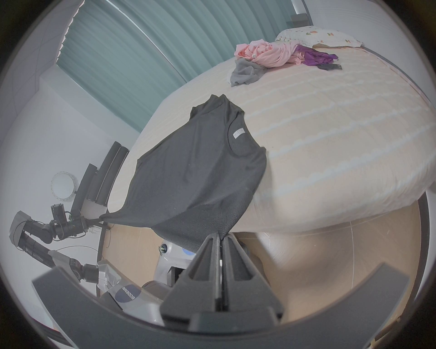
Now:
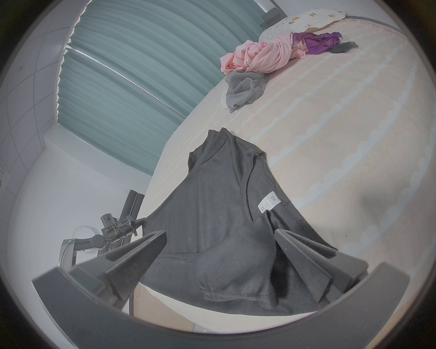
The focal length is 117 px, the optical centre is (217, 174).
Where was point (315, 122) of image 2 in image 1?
[277, 102]
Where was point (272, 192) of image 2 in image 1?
[242, 128]
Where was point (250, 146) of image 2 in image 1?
[237, 108]
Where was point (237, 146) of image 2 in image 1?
[229, 107]
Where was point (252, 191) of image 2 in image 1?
[232, 128]
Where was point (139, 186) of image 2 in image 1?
[124, 139]
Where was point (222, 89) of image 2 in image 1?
[230, 66]
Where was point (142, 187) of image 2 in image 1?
[128, 141]
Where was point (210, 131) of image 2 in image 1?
[212, 95]
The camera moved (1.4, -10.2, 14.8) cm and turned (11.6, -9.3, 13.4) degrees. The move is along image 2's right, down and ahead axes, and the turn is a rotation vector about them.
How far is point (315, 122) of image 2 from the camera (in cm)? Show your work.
Match in image 1: (277, 102)
Lens distortion: too large to triangulate
Estimated depth ≈ 14.4 cm
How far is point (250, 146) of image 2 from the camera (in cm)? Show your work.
Match in image 1: (237, 108)
Lens distortion: too large to triangulate
Estimated depth ≈ 22.5 cm
